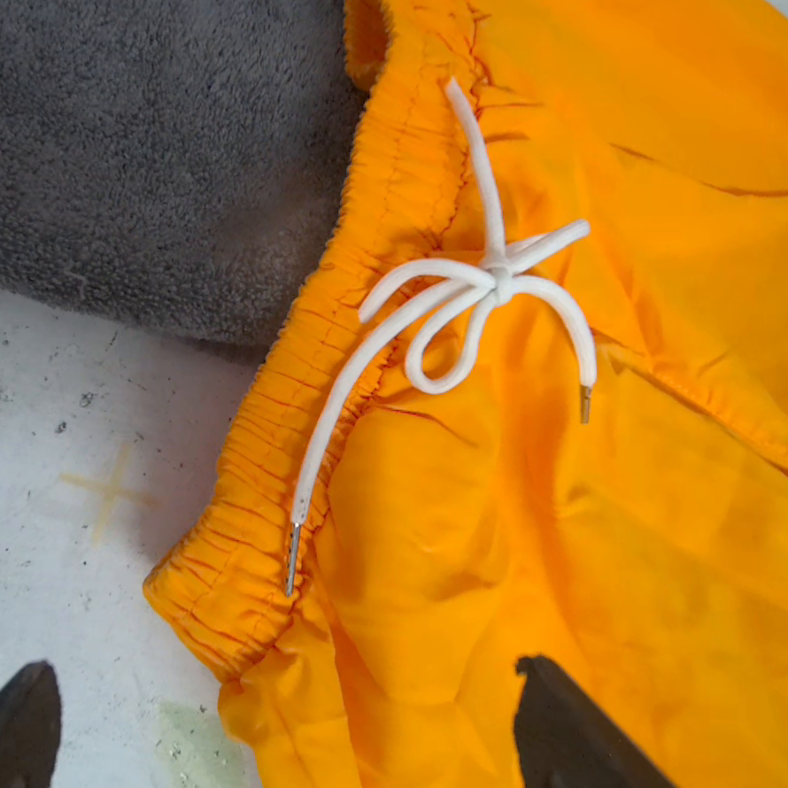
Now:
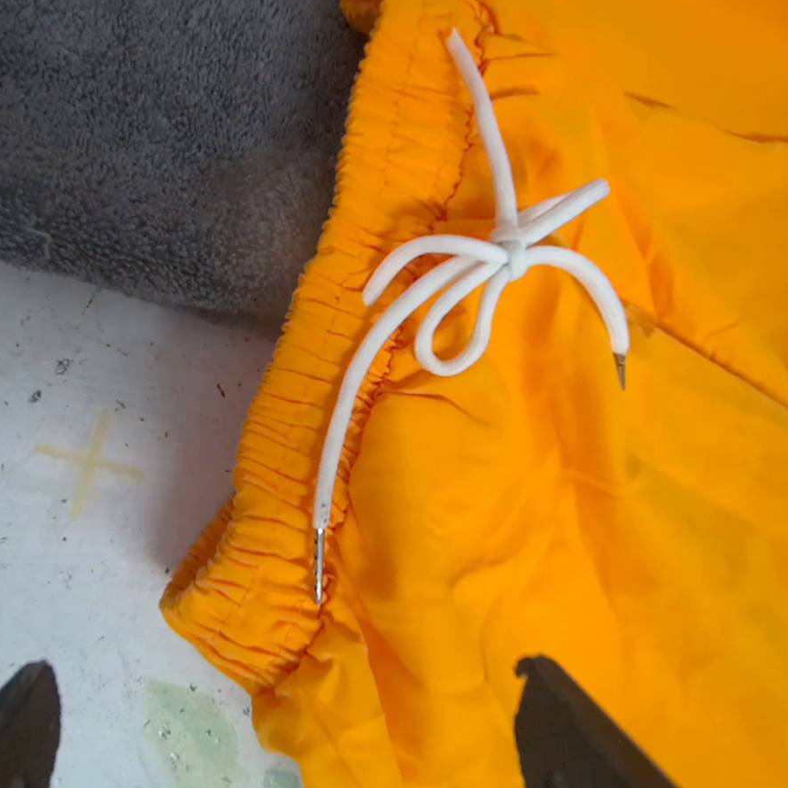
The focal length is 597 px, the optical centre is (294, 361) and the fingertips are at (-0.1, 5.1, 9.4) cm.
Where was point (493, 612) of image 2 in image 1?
[470, 627]
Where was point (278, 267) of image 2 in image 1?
[288, 294]
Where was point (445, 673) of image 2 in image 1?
[411, 683]
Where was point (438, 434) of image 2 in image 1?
[423, 450]
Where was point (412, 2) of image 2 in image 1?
[413, 52]
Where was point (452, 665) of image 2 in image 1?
[419, 676]
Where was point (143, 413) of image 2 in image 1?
[161, 444]
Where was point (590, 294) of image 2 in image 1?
[565, 325]
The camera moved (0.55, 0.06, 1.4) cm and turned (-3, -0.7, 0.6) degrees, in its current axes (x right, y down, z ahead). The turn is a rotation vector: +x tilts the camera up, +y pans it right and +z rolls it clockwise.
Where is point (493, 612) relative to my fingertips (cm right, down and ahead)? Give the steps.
Same point in image 1: (470, 627)
Lens distortion: small, but non-square pixels can throw off triangulation
Estimated depth ≈ 19.1 cm
Right of the camera ≈ 6.4 cm
Down from the camera ≈ 7.5 cm
Offset = (right, down, depth) − fingertips = (6.4, 7.5, 19.1) − (-0.1, 5.1, 9.4) = (6.5, 2.4, 9.7) cm
Between the fingers? no
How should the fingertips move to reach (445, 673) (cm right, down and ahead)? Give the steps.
Same point in image 1: (411, 683)
Lens distortion: small, but non-square pixels can throw off triangulation
Estimated depth ≈ 17.0 cm
Right of the camera ≈ 4.3 cm
Down from the camera ≈ 8.3 cm
Offset = (right, down, depth) − fingertips = (4.3, 8.3, 17.0) − (-0.1, 5.1, 9.4) = (4.4, 3.2, 7.6) cm
Between the fingers? no
